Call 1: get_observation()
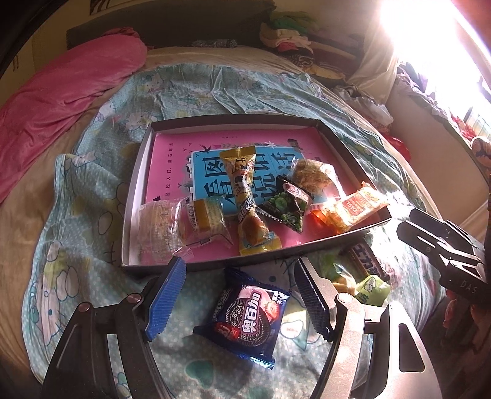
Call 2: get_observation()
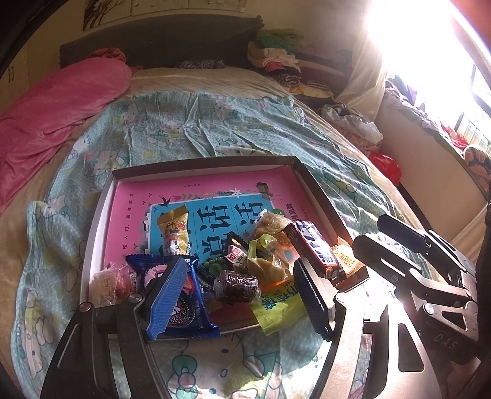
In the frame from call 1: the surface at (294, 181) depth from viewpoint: 9 inches
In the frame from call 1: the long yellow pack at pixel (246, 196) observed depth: 7 inches
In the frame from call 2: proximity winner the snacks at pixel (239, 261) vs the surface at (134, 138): the snacks at pixel (239, 261)
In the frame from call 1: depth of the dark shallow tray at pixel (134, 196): 7 inches
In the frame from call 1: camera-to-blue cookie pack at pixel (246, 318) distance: 5 inches
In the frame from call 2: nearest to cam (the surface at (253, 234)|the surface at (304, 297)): the surface at (304, 297)
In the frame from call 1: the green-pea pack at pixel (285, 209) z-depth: 7 inches
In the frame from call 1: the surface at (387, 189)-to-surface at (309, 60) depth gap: 33 inches
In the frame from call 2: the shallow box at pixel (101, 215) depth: 8 inches
